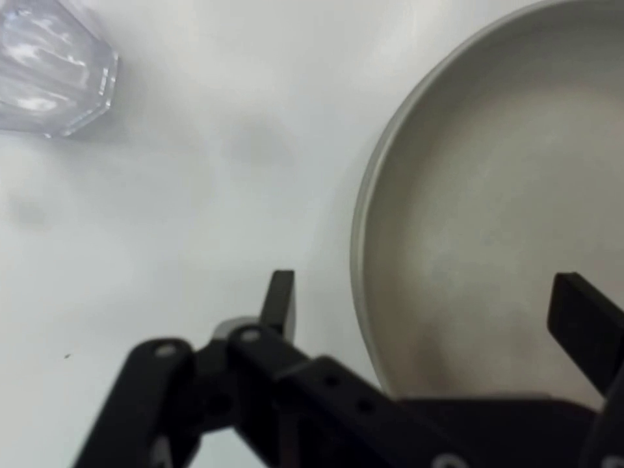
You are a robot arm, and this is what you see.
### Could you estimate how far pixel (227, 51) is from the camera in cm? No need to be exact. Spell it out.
Twenty-four centimetres

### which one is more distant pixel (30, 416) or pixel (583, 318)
Pixel (30, 416)

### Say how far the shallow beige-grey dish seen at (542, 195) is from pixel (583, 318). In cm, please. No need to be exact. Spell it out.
Eleven centimetres

